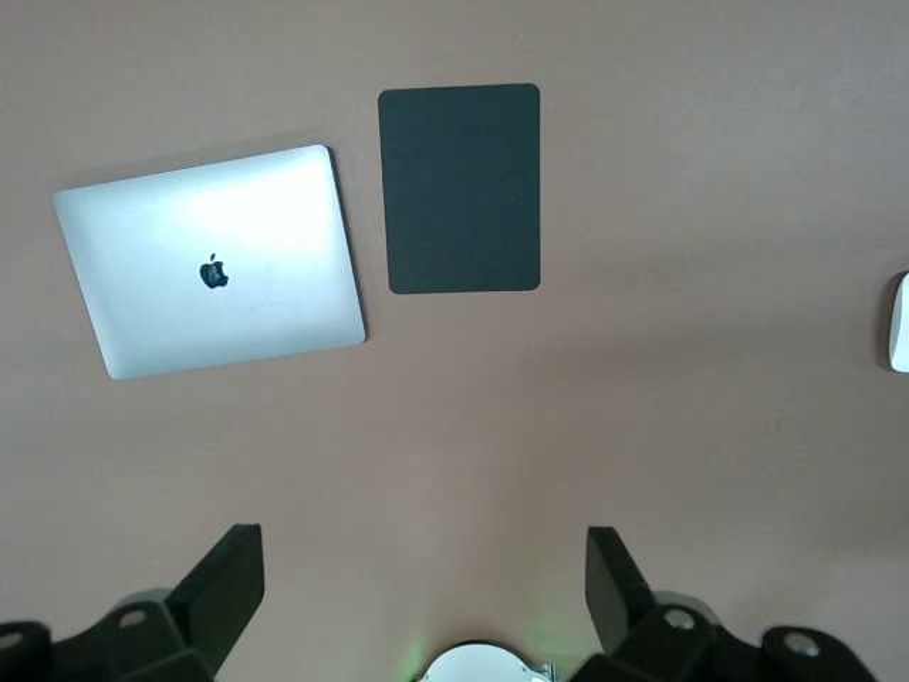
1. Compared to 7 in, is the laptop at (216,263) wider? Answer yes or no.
Yes
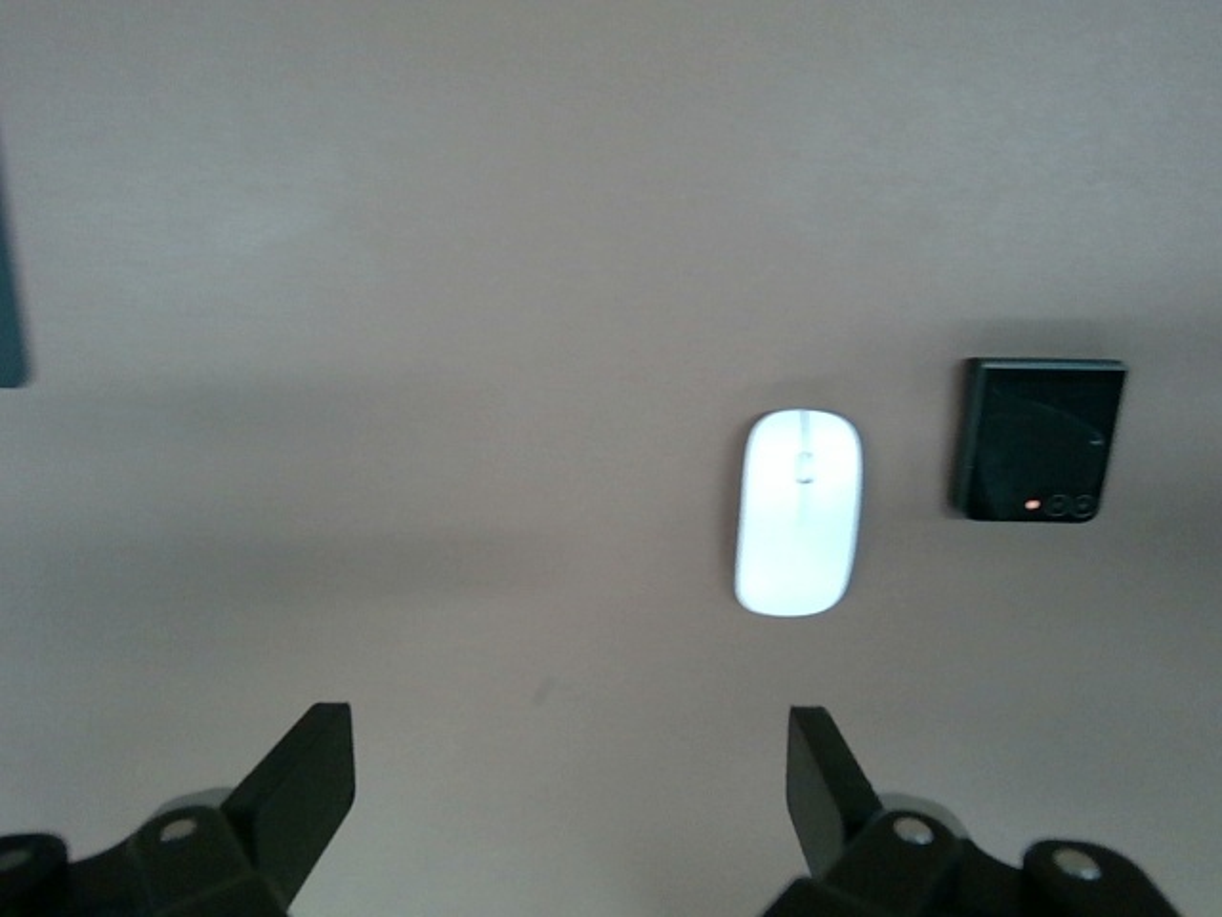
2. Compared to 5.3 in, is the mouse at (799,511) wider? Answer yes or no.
No
